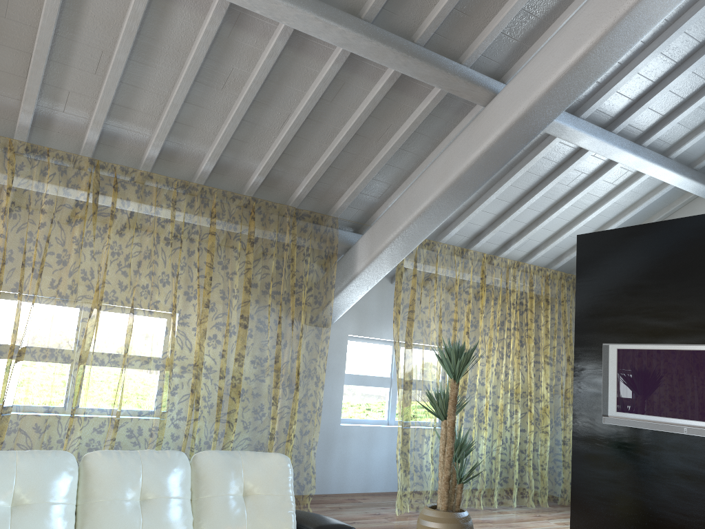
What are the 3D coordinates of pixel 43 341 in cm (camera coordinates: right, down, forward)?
(-470, 118, 930)

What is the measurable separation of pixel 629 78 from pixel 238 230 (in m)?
7.05

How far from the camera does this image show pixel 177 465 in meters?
2.73

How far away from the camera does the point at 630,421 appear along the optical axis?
4.73 m

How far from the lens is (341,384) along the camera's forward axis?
633 cm

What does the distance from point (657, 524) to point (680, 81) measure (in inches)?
135

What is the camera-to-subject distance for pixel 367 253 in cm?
539

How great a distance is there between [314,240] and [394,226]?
232 inches

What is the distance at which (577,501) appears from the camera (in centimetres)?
504

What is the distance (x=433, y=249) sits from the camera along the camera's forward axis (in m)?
12.3

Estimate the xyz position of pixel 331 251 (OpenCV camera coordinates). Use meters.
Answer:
(-0.37, -0.23, 10.89)

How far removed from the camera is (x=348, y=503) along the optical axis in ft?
18.9

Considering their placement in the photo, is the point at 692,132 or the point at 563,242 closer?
the point at 692,132

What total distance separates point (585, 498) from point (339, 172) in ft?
11.0

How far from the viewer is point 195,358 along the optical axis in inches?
529

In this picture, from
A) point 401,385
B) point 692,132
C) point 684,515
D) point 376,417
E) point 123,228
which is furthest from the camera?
point 401,385

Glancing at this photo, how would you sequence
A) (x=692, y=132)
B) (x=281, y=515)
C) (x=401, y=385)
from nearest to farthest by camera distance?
(x=281, y=515), (x=692, y=132), (x=401, y=385)

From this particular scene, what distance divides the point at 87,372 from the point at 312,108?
657 cm

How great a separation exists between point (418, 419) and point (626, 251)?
24.2ft

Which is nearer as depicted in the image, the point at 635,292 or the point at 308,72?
the point at 308,72

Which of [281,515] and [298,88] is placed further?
[298,88]

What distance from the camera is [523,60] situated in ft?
14.5

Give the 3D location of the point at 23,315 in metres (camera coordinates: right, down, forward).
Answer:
(-4.97, 0.76, 9.21)
